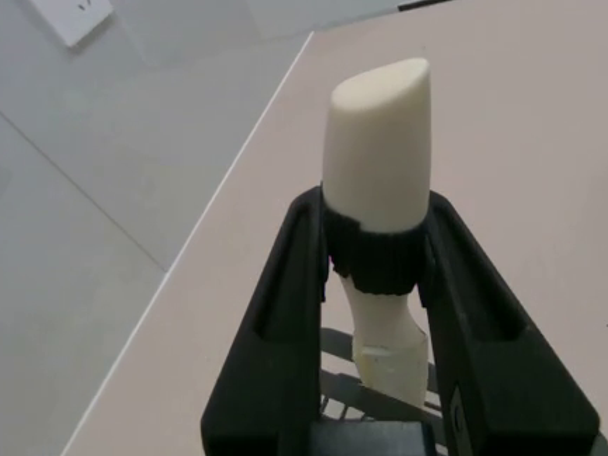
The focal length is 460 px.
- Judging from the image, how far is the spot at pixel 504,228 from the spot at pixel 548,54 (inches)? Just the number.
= 14.7
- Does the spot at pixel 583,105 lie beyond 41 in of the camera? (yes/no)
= no
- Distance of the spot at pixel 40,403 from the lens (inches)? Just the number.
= 19.8
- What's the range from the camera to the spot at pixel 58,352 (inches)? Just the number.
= 20.5
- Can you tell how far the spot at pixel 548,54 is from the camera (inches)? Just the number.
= 27.1
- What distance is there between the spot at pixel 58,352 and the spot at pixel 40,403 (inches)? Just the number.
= 2.1
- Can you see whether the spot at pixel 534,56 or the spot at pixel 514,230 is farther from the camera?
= spot at pixel 534,56
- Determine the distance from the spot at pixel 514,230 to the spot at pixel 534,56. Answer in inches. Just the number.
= 14.6
